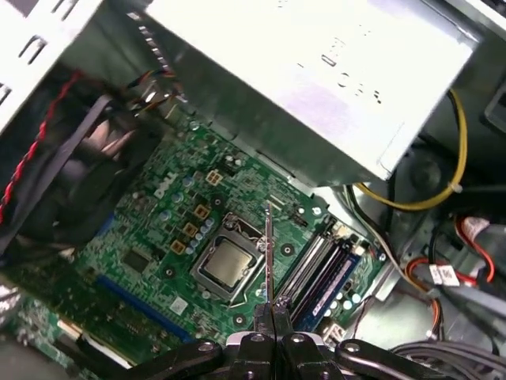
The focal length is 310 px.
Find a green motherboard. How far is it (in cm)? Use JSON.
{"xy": [201, 190], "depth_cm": 27.7}
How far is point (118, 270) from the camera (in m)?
0.274
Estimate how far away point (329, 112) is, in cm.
13.8
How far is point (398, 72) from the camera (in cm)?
13.9
